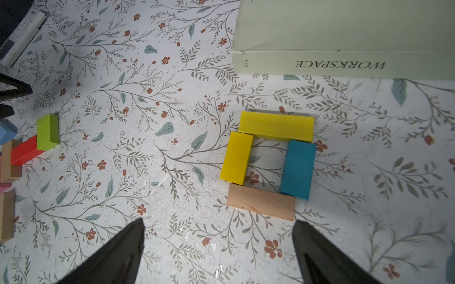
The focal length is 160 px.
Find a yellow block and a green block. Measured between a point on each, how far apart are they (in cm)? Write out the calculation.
Yellow block: at (236, 158), depth: about 20.3 cm
Green block: at (48, 140), depth: about 28.5 cm
Difference in the image plane: about 33.0 cm
Depth difference = 28.5 - 20.3 = 8.2 cm
Straight-line distance = sqrt(difference in the image plane^2 + depth difference^2) = sqrt(33.0^2 + 8.2^2) = 34.0 cm
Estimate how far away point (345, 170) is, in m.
0.186
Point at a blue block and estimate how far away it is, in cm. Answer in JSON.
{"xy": [301, 153], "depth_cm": 18.8}
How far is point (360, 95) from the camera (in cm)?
20.2
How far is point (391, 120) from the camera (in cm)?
18.7
